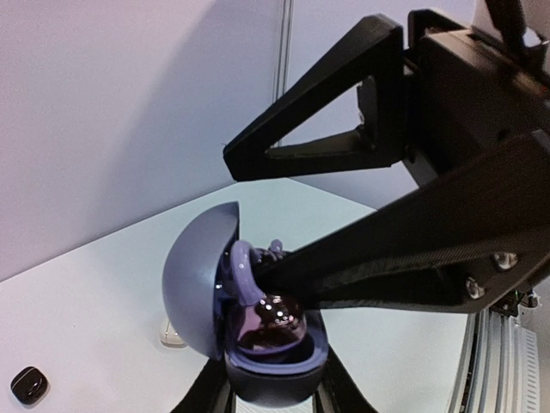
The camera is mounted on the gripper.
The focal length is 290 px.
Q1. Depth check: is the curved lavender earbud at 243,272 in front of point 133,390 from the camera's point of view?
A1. yes

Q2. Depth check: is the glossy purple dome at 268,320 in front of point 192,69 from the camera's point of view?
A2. yes

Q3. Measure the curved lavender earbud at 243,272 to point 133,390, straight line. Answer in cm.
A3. It's about 35.2 centimetres.

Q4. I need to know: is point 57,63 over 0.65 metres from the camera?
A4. no

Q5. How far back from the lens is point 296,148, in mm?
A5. 118 millimetres.

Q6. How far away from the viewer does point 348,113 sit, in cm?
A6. Around 81.9 centimetres.

